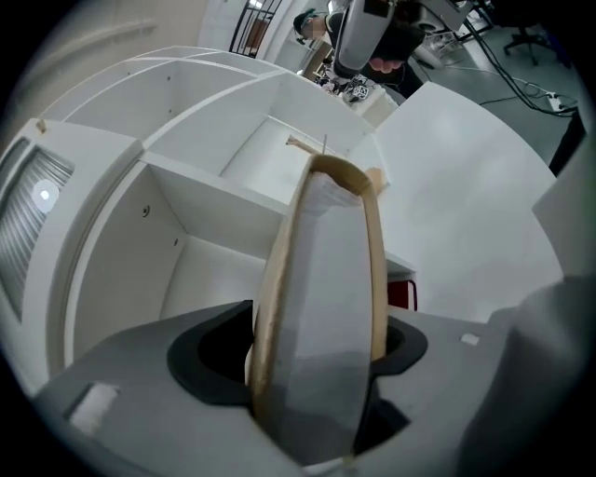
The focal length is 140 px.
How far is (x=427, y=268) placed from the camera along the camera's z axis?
243 mm

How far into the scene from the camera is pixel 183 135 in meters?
0.15

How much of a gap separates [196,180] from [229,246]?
0.22 meters

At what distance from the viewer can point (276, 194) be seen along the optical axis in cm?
46.9

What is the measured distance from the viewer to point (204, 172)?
12.1 centimetres

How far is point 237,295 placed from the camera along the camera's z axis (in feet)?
1.01

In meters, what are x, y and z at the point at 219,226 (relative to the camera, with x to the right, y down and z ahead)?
(-0.135, -0.016, 0.217)

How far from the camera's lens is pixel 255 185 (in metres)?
0.44

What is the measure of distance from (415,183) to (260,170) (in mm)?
512

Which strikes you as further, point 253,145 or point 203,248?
point 253,145

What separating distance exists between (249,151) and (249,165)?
0.08 metres

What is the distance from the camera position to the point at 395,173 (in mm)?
404

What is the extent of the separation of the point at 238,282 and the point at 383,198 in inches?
19.95

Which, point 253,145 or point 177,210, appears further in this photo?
point 253,145

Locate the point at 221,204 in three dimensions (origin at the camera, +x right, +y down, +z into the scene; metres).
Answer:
(-0.092, -0.037, 0.150)

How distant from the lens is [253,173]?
45.7cm

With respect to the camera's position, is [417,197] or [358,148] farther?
[358,148]

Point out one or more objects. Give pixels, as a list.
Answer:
- book (321, 308)
